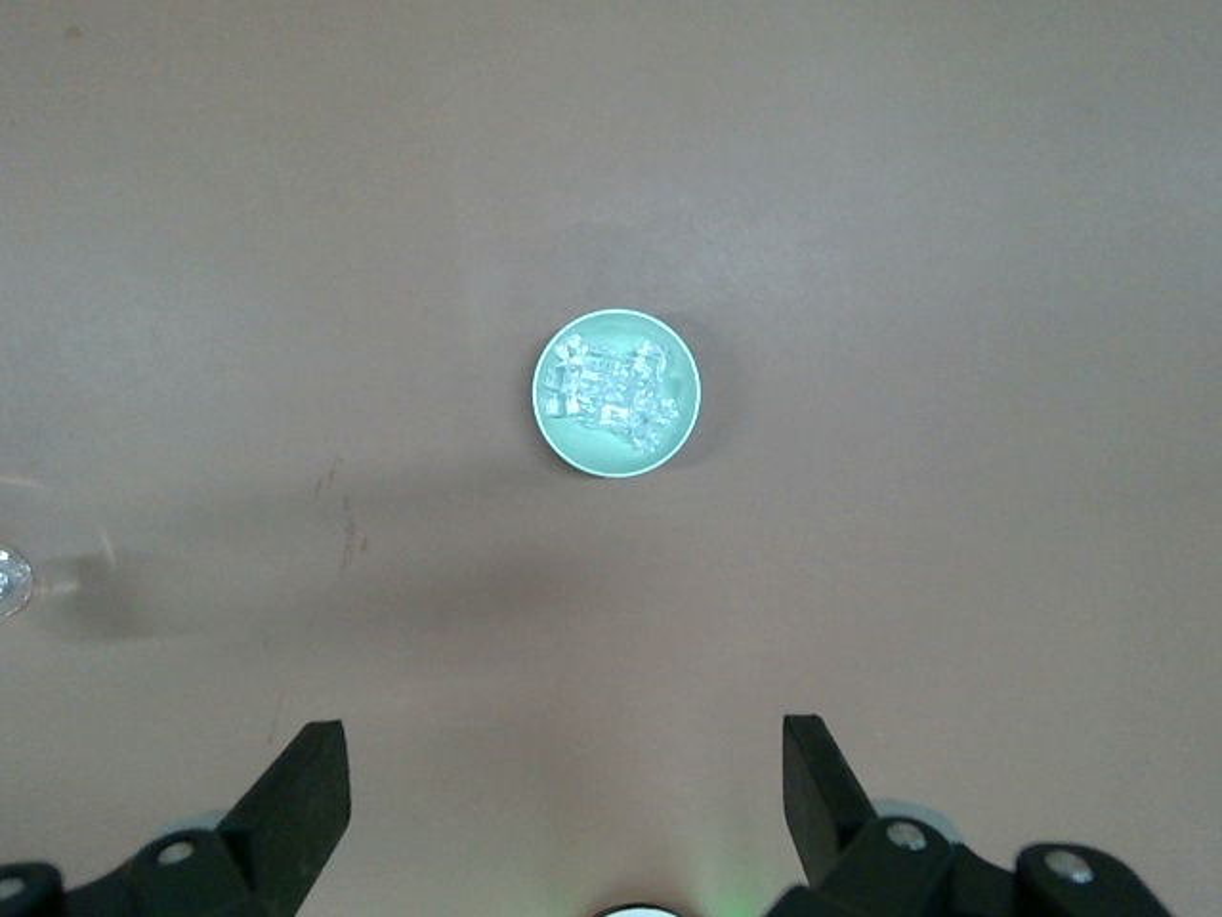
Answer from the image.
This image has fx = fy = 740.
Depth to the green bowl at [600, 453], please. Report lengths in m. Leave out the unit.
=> 0.62
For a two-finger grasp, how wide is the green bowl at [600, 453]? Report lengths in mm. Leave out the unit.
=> 136
